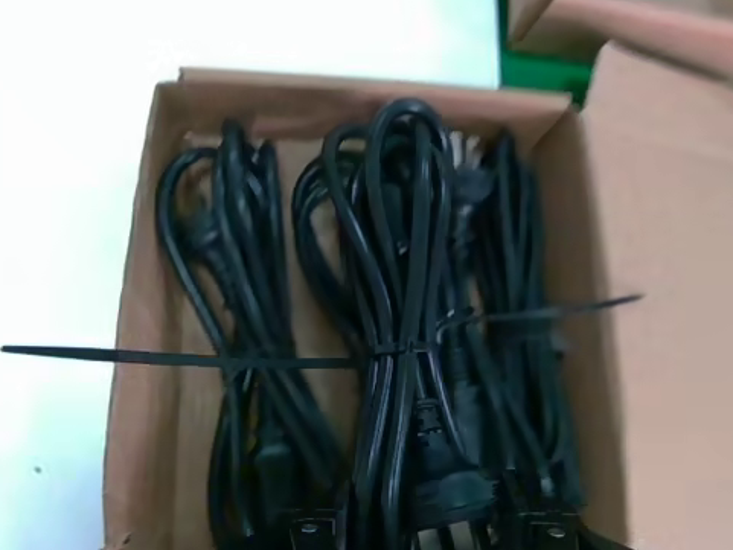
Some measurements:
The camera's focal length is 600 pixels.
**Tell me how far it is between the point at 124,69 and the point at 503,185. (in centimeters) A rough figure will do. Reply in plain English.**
The point at 503,185 lies at a distance from the point at 124,69 of about 19cm.

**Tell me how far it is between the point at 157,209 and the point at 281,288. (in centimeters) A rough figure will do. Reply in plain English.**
The point at 281,288 lies at a distance from the point at 157,209 of about 6cm.

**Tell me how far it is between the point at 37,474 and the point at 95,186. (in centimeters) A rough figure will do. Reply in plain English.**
The point at 95,186 lies at a distance from the point at 37,474 of about 13cm.

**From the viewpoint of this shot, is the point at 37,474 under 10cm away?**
no

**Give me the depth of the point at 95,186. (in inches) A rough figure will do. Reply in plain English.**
The point at 95,186 is at a depth of 11in.

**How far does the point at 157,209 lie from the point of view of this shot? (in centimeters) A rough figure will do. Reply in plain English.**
Looking through the camera, the point at 157,209 is about 25cm away.

